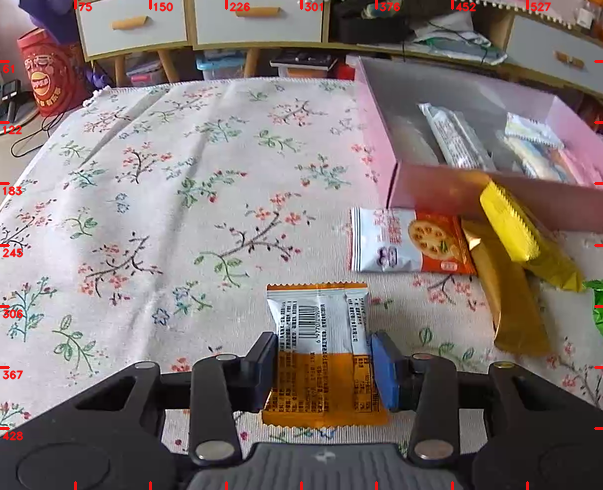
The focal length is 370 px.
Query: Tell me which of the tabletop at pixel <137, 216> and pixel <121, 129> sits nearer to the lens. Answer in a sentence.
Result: The tabletop at pixel <137, 216> sits closer.
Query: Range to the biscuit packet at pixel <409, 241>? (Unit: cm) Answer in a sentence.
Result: The depth is 21.1 centimeters.
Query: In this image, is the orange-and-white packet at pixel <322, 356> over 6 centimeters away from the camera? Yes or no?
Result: yes
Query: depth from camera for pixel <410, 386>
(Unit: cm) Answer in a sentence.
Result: It's about 9.4 centimeters away.
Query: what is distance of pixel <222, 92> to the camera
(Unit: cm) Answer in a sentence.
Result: Pixel <222, 92> sits about 36.9 centimeters away.
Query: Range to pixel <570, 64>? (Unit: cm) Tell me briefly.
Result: Around 85.2 centimeters.
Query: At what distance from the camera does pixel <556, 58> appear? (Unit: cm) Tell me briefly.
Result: Roughly 84.9 centimeters from the viewpoint.
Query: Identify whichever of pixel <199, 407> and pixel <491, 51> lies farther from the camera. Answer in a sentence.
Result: It's pixel <491, 51>.
